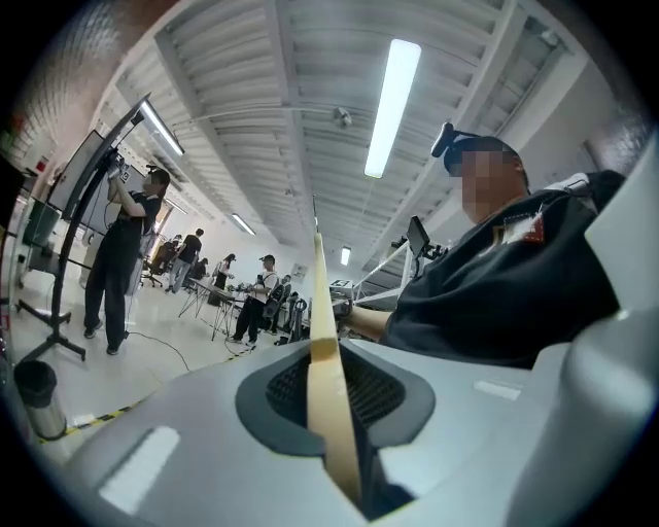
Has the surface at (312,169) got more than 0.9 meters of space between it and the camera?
yes
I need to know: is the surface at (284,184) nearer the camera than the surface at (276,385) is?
no
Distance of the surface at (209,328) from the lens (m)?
roughly 2.23 meters
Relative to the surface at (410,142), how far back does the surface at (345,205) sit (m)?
roughly 1.37 meters
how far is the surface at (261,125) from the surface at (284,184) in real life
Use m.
roughly 1.12 meters
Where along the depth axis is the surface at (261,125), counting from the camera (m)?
roughly 1.49 meters
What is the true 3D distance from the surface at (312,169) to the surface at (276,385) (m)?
roughly 2.47 meters
